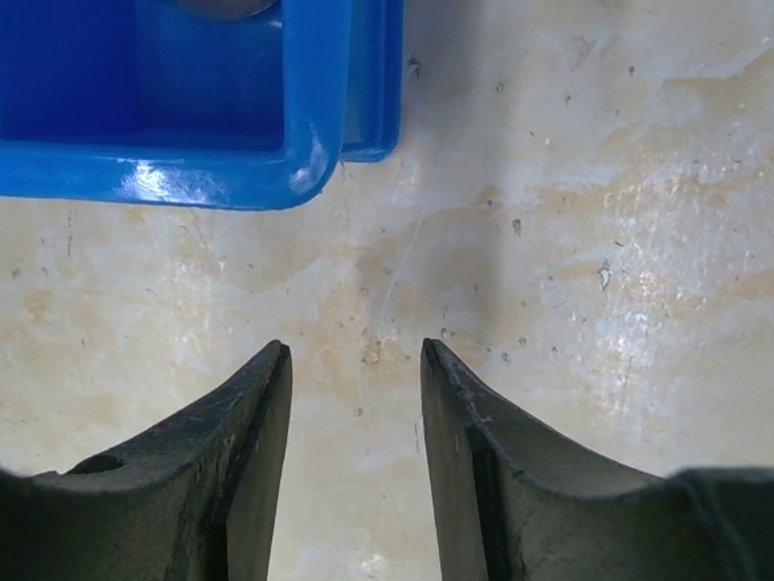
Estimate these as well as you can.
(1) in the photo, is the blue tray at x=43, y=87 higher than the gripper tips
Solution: Yes.
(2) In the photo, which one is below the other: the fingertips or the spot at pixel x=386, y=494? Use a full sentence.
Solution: In the photo, the spot at pixel x=386, y=494 is below the fingertips.
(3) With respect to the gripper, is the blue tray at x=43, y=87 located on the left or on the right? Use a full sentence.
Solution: To reach the blue tray, the hand has to go left.
